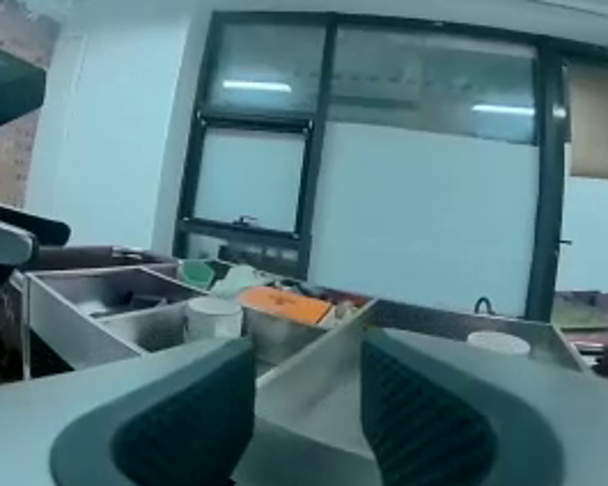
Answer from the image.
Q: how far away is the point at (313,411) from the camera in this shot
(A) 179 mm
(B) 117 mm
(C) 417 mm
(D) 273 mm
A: C
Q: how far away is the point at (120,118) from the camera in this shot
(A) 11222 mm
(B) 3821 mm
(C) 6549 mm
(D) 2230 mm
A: D
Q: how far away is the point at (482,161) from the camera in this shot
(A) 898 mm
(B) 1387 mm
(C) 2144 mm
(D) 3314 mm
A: C
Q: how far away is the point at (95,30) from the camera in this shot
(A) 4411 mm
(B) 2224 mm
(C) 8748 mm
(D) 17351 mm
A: B
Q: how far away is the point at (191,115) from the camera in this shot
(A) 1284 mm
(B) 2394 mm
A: B
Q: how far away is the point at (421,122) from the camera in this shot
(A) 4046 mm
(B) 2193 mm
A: B
